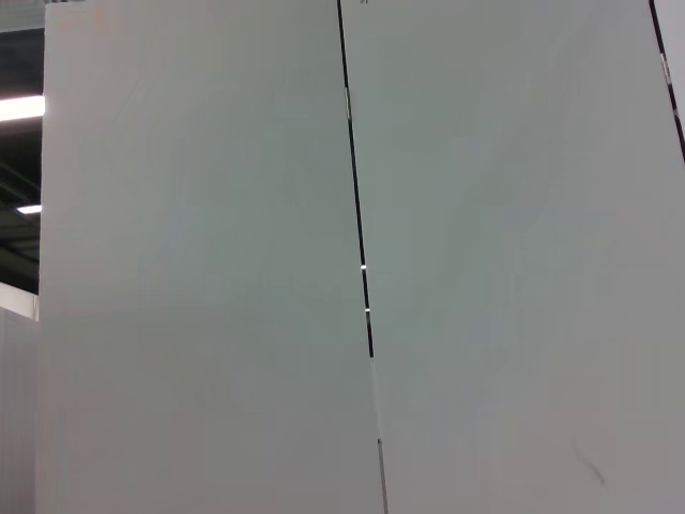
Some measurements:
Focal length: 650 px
Measure the straight-line distance from the spot at pixel (368, 46) to the spot at pixel (45, 413). I need it in mm. Answer in a sentence.
As the crow flies, the spot at pixel (368, 46) to the spot at pixel (45, 413) is 561 mm.
The spot at pixel (415, 66) from the spot at pixel (309, 212), distance in mm? Answer in a sentence.
Measured point to point, the spot at pixel (415, 66) and the spot at pixel (309, 212) are 217 mm apart.
Find the distance between the spot at pixel (45, 413) and the camera. I need it in mm. Answer in a sentence.
Along the camera's viewing axis, the spot at pixel (45, 413) is 720 mm out.
How far are the spot at pixel (321, 437) and the spot at pixel (400, 61) from each other in mm? Answer in a sentence.
The Euclidean distance from the spot at pixel (321, 437) to the spot at pixel (400, 61) measures 445 mm.
Distance of the spot at pixel (321, 437) from the lens in mm? Answer in a sentence.
The z-distance from the camera to the spot at pixel (321, 437) is 696 mm.
